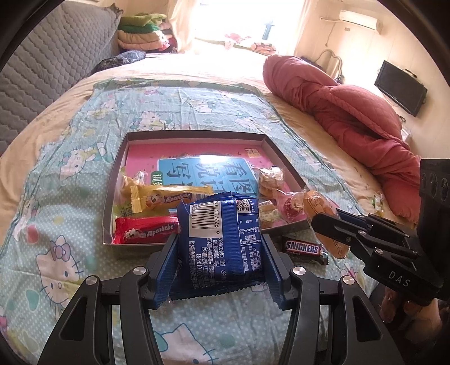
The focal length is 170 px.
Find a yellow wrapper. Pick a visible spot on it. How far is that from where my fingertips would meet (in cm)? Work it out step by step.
Where the fingertips would meet: pixel (221, 237), depth: about 13.1 cm
Yellow wrapper: pixel (149, 196), depth: about 18.7 cm
Forward = object depth - fingertip depth = 18.7 - 13.1 = 5.6 cm
Right of the fingertips: about -8.2 cm
Down from the fingertips: about -3.0 cm
Distance = sqrt(forward^2 + right^2 + down^2) = sqrt(5.6^2 + (-8.2)^2 + (-3.0)^2) = 10.4 cm
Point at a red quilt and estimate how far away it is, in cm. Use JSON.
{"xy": [305, 89], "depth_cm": 65.5}
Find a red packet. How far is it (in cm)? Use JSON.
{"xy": [150, 230], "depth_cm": 17.4}
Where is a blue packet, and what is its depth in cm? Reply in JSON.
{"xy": [219, 240], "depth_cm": 10.4}
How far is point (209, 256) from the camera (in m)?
0.10
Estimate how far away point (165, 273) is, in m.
0.08
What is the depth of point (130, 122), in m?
0.35
